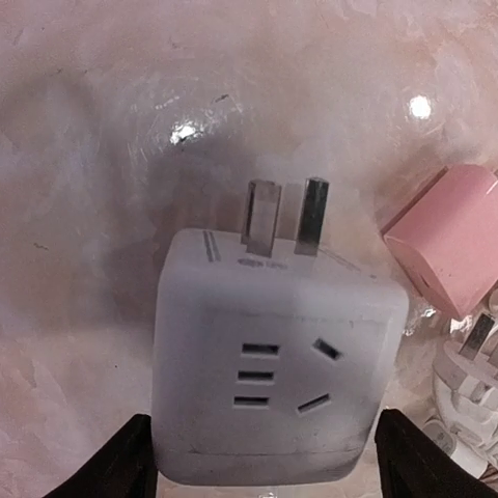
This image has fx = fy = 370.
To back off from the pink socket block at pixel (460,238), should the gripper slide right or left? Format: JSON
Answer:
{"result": "left"}
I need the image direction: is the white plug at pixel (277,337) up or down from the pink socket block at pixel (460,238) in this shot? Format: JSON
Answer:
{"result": "down"}
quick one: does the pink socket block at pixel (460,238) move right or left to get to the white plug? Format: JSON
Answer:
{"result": "left"}
